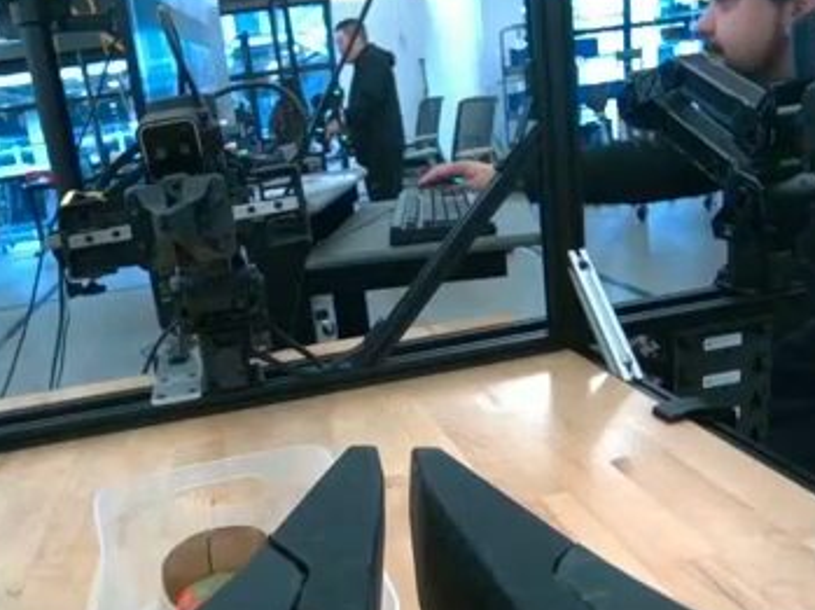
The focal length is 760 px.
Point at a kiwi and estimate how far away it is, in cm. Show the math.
Position in the image: (206, 559)
Endpoints: (163, 580), (259, 531)
Size in pixels = sqrt((259 - 163)**2 + (580 - 531)**2) = 108 px
Physical size ~ 5.9 cm
Distance = focal length * physical size / size in pixels = 760 * 5.9 / 108 = 41.5 cm
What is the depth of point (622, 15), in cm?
418.1
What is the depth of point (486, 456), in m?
0.597
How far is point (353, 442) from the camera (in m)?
0.660
